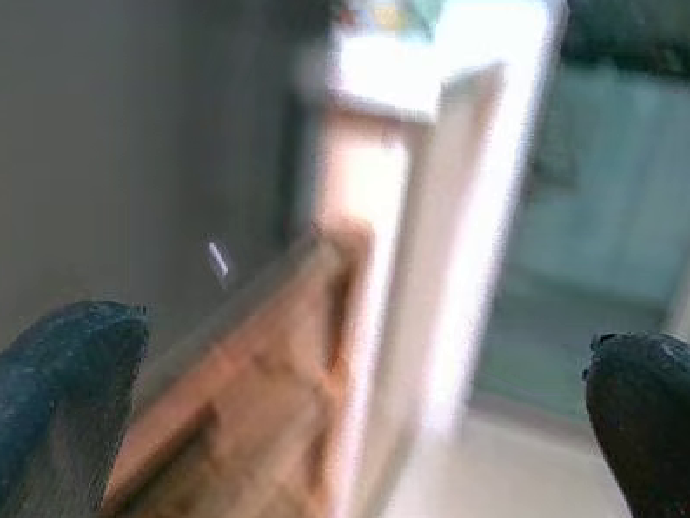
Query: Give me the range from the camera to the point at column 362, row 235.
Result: Approximately 71.9 centimetres
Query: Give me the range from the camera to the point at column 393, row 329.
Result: Approximately 89.0 centimetres
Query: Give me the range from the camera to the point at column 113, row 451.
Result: Approximately 9.2 centimetres
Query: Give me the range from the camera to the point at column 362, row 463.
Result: Approximately 92.7 centimetres
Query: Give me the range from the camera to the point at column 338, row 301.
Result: Approximately 77.0 centimetres
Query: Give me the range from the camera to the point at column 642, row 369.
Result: Approximately 8.8 centimetres
